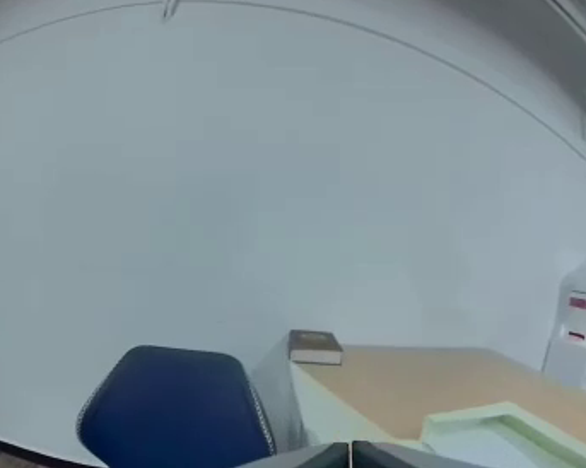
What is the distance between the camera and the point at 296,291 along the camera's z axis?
2.977ft

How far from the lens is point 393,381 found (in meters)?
0.566

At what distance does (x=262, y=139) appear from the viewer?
3.145 feet

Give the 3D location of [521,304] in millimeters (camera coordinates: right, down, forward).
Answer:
(1197, 304, 990)

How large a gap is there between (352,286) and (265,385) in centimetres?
50.4

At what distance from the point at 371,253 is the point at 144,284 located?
828 millimetres

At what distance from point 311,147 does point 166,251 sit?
24.63 inches

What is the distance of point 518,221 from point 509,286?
0.346m

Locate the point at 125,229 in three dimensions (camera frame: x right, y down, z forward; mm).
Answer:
(-584, -40, 873)

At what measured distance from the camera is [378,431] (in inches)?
13.37

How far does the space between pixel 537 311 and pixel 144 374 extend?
177.9 cm

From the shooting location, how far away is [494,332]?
95.6cm

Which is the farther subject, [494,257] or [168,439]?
[494,257]

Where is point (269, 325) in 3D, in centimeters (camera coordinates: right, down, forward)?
(-9.3, 32.0, 88.4)

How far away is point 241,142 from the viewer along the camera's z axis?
0.949 m

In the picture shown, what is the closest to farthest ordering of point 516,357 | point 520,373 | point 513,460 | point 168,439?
1. point 513,460
2. point 168,439
3. point 520,373
4. point 516,357

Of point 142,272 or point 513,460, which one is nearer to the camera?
point 513,460

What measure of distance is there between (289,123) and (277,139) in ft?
0.252

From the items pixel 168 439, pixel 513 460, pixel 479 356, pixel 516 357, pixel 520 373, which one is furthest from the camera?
pixel 516 357

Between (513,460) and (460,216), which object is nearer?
(513,460)

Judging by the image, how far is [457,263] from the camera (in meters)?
0.975

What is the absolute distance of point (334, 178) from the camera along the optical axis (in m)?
0.970

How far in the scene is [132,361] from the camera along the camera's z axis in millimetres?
515
